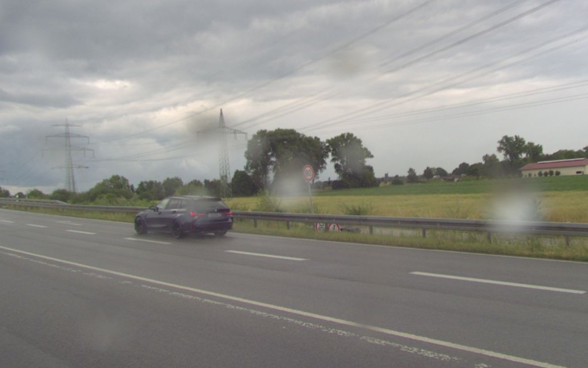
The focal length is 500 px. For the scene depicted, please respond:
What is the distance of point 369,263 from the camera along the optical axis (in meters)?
10.8

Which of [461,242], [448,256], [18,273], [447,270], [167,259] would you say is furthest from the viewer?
[461,242]

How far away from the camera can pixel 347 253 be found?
41.2 ft

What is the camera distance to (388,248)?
13.8 meters

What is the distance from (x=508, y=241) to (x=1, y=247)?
14826 mm

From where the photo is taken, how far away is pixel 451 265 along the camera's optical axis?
10032mm

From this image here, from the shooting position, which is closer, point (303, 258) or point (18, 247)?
point (303, 258)

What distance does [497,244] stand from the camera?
12.2m

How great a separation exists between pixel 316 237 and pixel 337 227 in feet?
2.57

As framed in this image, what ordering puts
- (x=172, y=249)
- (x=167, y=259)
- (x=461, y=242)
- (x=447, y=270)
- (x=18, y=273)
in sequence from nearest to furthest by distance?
(x=447, y=270) < (x=18, y=273) < (x=167, y=259) < (x=461, y=242) < (x=172, y=249)

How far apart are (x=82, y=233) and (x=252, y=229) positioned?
9.15m

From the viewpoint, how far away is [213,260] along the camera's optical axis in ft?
38.2

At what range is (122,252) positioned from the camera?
45.7 feet

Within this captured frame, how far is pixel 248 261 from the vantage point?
11523 millimetres

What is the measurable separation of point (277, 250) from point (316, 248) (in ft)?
3.55

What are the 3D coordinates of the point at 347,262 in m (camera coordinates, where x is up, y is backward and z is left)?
(-1.67, -10.96, -1.18)

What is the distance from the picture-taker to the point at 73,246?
15441 mm

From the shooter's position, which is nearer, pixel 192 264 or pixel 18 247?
pixel 192 264

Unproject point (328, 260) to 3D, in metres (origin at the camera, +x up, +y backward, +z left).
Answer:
(-1.70, -11.52, -0.80)

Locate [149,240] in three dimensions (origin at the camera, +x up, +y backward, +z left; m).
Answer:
(-1.85, -17.30, 4.84)

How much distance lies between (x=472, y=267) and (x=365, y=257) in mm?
2732

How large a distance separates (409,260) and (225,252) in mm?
4877

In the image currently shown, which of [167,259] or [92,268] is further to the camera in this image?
[167,259]
